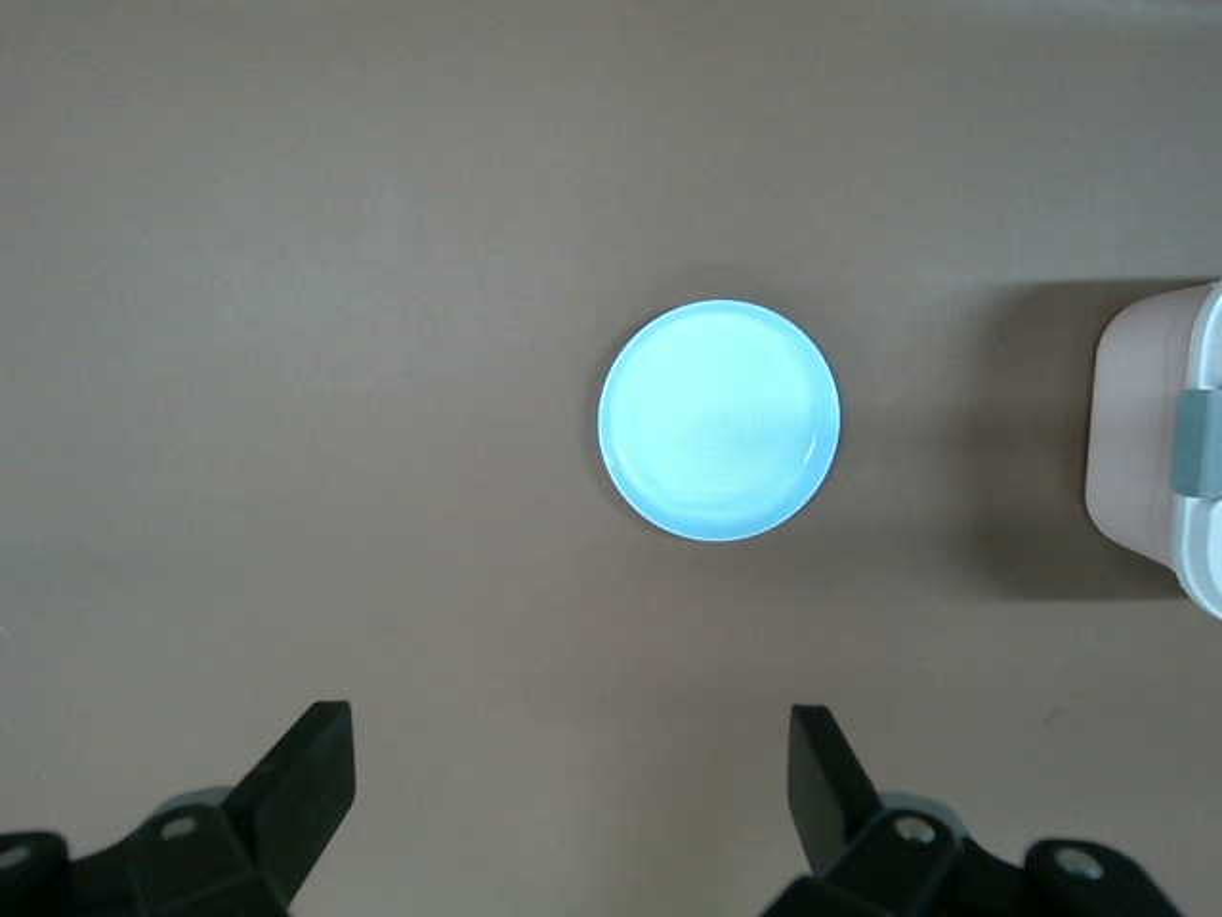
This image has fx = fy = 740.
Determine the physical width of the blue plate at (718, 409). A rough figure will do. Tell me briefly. Best guess: 0.19 m.
